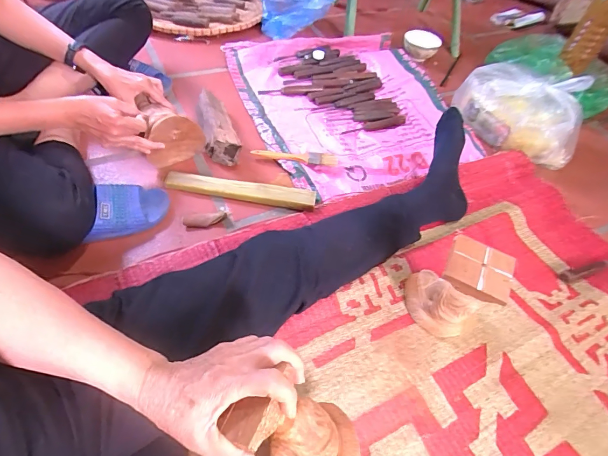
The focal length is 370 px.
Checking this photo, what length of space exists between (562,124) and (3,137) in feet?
3.32

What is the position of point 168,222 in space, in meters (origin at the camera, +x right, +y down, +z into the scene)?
(-0.238, -0.010, 0.645)

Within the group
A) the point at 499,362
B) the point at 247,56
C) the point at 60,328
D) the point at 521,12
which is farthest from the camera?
the point at 521,12

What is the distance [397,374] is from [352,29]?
92.2 centimetres

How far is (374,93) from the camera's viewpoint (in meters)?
0.92

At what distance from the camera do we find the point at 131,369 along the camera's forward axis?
1.079 feet

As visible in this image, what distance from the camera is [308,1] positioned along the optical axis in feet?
3.20

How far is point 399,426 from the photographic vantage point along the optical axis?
486mm

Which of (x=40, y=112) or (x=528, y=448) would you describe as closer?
(x=528, y=448)

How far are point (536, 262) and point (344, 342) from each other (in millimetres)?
402

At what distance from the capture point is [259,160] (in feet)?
2.50

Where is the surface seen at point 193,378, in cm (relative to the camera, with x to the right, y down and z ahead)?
(-9.7, 13.2, 32.4)

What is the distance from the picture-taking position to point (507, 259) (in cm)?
45.4

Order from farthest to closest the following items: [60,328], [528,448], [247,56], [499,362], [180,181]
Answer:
[247,56], [180,181], [499,362], [528,448], [60,328]

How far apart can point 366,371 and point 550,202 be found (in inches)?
21.14

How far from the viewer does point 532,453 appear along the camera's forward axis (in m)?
0.48

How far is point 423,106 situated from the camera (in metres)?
0.91

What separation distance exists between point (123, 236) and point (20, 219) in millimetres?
141

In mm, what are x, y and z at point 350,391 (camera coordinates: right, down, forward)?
(65, 227, 511)

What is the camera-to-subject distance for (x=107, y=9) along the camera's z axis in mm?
725

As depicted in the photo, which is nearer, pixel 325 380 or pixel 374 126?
pixel 325 380

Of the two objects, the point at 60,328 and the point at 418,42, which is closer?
the point at 60,328

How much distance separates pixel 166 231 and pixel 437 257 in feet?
1.54
